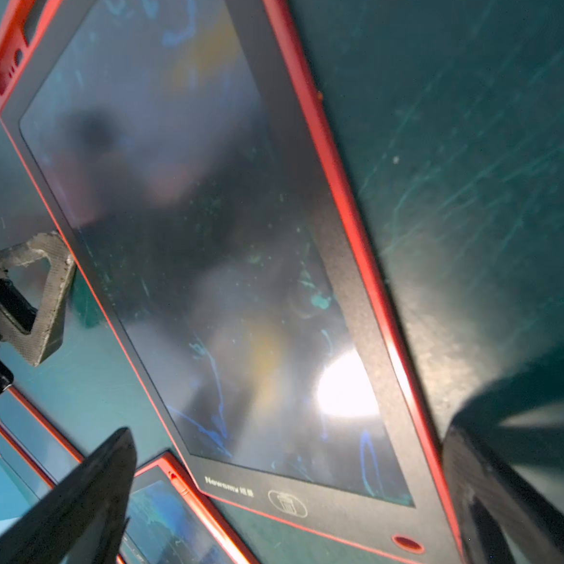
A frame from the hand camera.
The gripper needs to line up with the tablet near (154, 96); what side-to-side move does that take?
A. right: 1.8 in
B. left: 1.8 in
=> B.
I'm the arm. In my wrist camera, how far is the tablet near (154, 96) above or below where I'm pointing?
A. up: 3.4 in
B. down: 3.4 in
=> A.
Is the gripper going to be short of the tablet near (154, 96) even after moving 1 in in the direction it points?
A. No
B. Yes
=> B.
